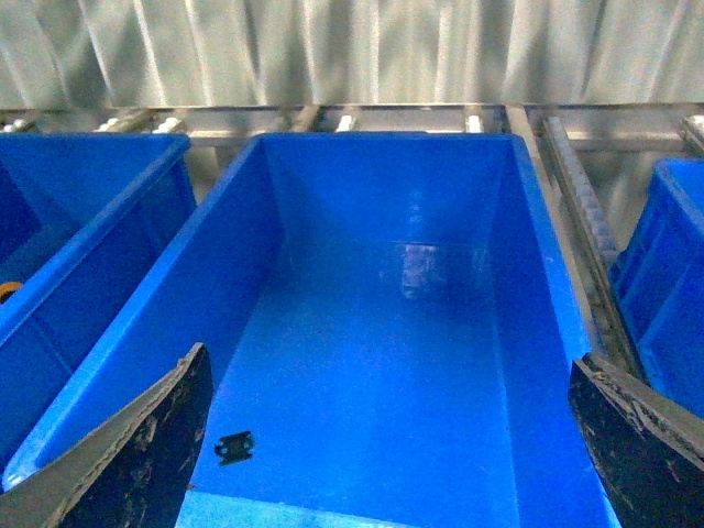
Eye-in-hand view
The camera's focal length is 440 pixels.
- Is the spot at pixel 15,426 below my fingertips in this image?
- Yes.
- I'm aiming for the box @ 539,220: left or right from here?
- The answer is right.
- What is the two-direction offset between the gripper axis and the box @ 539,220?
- Shift 184 millimetres right and 113 millimetres down.
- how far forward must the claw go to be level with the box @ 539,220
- Still 341 millimetres.
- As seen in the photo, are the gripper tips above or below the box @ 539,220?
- In the photo, the gripper tips are below the box @ 539,220.
